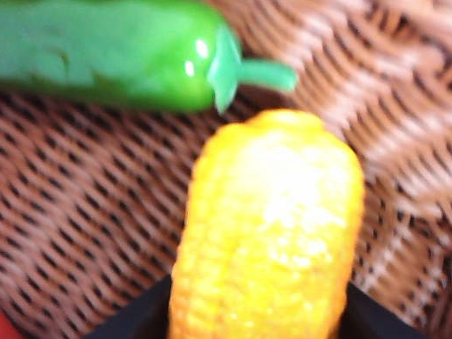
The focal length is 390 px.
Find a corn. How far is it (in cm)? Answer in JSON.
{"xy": [266, 259], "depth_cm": 8.4}
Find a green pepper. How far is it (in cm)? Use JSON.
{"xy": [97, 49], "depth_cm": 10.4}
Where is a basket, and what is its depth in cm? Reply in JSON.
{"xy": [418, 110], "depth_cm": 10.2}
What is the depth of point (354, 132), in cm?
12.0
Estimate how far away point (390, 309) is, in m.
0.139
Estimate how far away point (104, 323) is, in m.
0.090
